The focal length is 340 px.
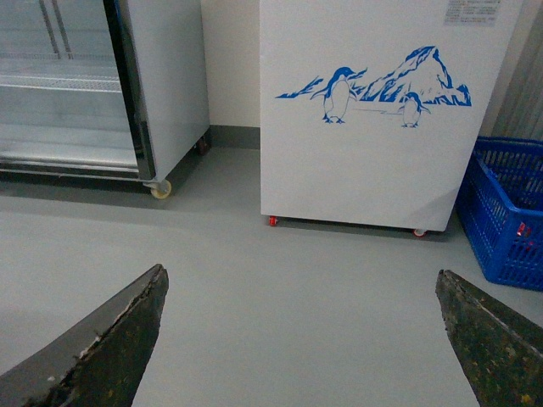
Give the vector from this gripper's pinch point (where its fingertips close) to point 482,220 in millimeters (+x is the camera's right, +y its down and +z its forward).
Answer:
(497, 8, 703)

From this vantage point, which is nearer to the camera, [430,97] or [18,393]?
[18,393]

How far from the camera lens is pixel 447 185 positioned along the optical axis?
78.9 centimetres

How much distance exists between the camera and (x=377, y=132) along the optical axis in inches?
29.28

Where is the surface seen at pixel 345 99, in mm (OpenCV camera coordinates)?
(158, -231, 718)

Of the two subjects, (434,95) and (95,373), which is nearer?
(95,373)

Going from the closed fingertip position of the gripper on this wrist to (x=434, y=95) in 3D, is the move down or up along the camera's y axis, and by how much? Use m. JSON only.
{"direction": "up", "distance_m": 0.252}

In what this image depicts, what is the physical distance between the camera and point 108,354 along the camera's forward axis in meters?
0.070

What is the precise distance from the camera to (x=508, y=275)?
0.749m

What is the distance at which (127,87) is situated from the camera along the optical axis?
0.796 m

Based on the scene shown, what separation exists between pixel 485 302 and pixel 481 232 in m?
0.858

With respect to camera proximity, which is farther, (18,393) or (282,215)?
(282,215)

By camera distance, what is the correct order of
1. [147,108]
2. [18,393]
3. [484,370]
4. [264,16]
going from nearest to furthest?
[18,393]
[484,370]
[264,16]
[147,108]

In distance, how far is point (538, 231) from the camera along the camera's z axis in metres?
0.687

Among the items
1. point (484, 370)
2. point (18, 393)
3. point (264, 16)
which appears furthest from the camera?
point (264, 16)

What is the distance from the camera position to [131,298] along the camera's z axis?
0.266ft

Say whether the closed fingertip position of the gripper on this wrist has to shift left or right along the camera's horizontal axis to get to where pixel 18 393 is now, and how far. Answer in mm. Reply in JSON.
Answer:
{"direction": "left", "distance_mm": 51}

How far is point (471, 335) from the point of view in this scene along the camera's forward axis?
0.276ft

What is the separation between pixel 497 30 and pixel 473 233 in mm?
466

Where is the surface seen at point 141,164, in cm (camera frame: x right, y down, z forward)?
(-34.3, -11.5, 89.2)

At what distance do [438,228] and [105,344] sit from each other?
90.6cm

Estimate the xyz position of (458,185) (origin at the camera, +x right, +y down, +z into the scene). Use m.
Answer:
(0.438, -0.054, 0.786)

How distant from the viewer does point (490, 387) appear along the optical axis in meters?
0.078

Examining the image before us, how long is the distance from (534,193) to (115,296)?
1146mm

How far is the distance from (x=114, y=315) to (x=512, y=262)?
869mm

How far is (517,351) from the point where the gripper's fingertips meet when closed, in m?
0.054
